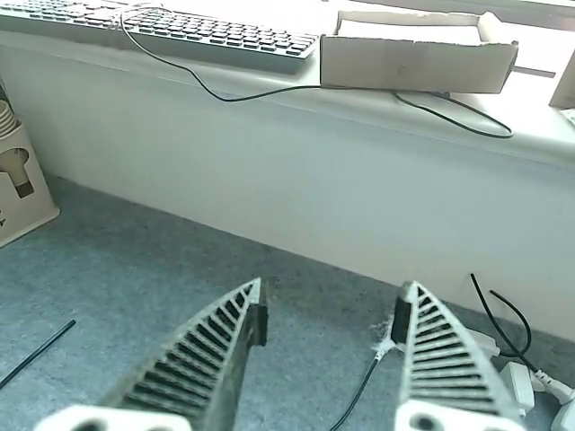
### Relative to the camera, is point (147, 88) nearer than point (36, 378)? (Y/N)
N

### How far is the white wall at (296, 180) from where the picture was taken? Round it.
53 cm

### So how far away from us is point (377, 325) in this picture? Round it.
51 cm

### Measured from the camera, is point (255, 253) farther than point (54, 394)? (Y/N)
Y

